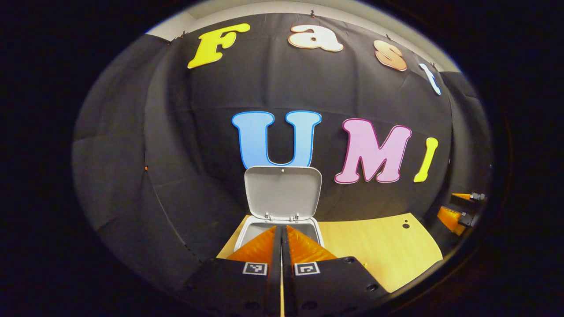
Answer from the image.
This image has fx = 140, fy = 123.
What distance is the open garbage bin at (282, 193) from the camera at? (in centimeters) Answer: Depth: 36.6cm.
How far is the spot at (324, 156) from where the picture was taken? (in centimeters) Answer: About 54.0cm.
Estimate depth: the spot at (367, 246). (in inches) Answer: The camera is 19.3in from the spot at (367, 246).
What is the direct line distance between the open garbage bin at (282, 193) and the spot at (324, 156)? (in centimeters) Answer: About 26.9cm, straight-line.
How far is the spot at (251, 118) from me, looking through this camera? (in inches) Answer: 19.3in.
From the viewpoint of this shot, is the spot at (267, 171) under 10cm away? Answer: Nope
